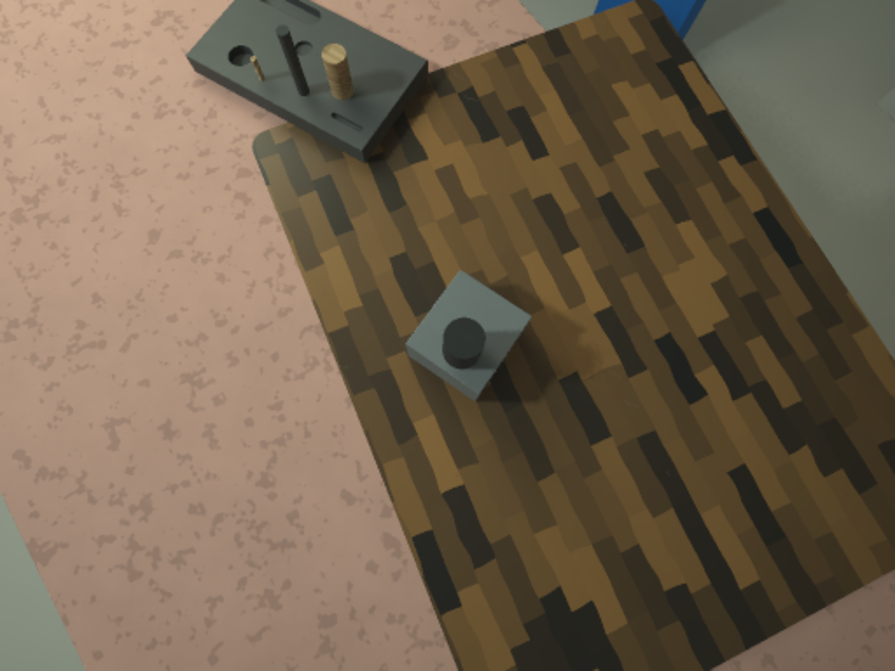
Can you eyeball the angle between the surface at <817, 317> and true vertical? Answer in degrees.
90
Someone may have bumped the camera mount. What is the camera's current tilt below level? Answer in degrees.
76
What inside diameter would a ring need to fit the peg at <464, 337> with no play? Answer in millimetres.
27
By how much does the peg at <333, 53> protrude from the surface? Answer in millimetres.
40
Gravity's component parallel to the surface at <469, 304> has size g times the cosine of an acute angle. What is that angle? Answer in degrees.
90
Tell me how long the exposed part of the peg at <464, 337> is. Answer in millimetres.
36
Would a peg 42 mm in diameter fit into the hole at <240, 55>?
no
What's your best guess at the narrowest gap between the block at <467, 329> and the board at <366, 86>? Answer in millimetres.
138
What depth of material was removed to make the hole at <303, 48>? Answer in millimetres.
4
